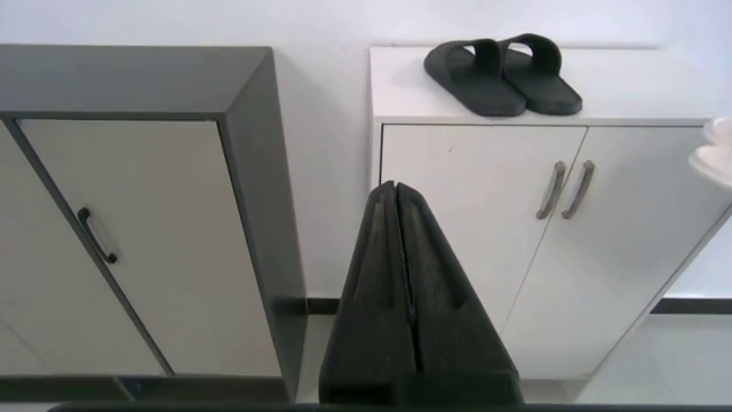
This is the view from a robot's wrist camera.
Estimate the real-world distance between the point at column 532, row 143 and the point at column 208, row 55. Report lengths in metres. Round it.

About 0.47 metres.

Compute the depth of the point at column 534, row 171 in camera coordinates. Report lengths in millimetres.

About 453 millimetres.

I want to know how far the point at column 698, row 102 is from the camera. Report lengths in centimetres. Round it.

About 44 centimetres.

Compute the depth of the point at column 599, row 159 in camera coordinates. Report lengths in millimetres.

About 440 millimetres.

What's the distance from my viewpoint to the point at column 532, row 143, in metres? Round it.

About 0.43 metres.

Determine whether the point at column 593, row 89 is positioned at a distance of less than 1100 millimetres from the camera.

Yep.

